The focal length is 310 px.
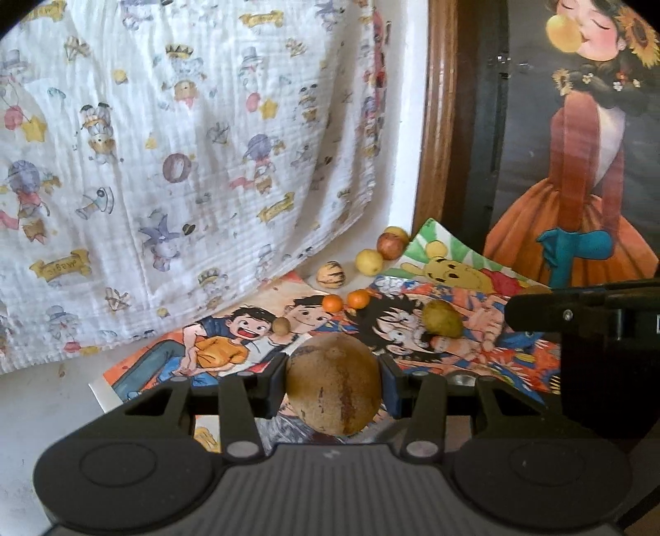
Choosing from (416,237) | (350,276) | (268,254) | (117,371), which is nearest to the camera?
(117,371)

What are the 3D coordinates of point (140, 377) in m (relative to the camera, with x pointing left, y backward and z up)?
(0.244, -0.321, -0.116)

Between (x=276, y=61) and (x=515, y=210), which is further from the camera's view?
(x=515, y=210)

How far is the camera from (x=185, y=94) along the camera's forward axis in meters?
0.269

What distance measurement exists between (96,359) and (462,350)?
522mm

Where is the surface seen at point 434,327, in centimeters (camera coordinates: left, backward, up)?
(-15.7, -45.1, -6.3)

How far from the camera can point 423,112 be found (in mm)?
648

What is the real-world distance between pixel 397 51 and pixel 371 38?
160 millimetres

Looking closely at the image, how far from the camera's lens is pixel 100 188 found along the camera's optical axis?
24.0 centimetres

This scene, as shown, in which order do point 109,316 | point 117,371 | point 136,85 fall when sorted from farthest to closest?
point 117,371 > point 109,316 > point 136,85

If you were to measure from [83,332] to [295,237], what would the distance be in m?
0.368

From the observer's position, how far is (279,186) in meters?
0.432

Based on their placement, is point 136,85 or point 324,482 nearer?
point 324,482

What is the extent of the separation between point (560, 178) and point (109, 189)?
39.64 inches

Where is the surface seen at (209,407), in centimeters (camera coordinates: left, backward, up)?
(4.1, -9.1, -4.0)

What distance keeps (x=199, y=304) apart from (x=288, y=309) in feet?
0.533

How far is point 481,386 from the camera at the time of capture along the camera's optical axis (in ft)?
0.280

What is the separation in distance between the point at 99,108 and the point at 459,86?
2.636 feet

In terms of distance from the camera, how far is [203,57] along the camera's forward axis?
0.264 meters

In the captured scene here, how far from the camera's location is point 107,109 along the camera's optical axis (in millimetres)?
211

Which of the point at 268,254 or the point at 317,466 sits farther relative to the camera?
the point at 268,254

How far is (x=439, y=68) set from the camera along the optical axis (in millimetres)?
568

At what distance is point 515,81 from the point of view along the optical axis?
623mm
